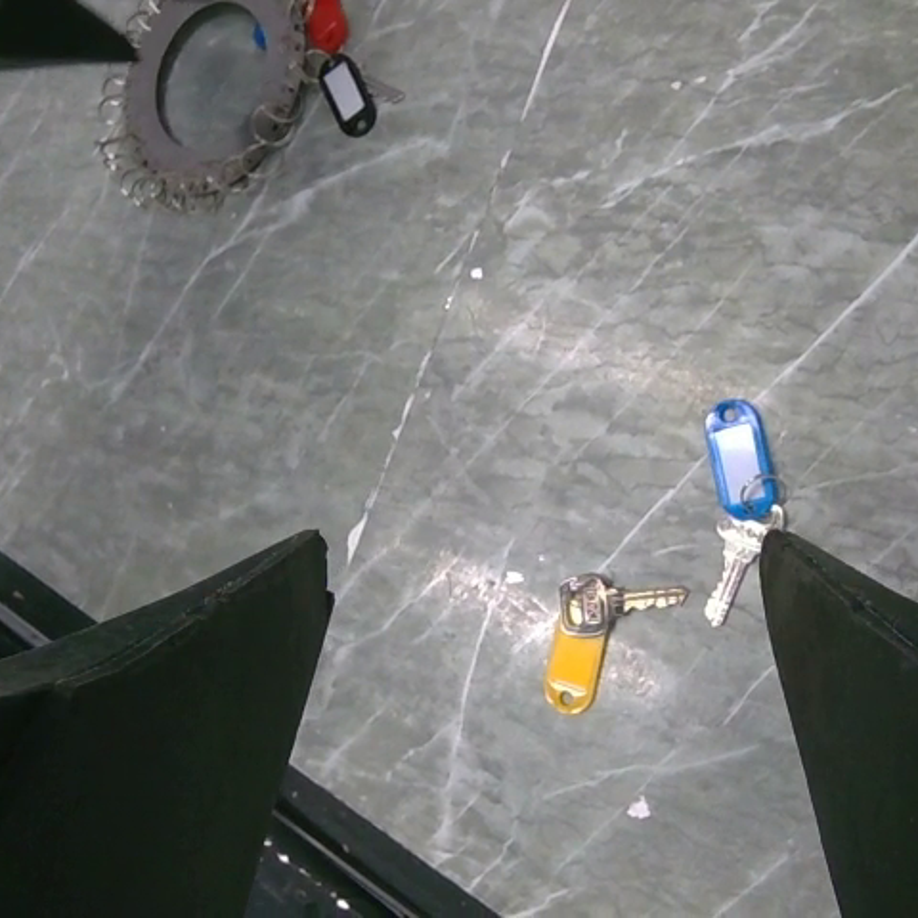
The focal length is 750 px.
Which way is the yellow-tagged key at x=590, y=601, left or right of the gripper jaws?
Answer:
Right
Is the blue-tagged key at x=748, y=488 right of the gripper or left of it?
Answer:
Right
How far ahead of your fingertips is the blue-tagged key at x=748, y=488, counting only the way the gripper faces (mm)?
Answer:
97 mm
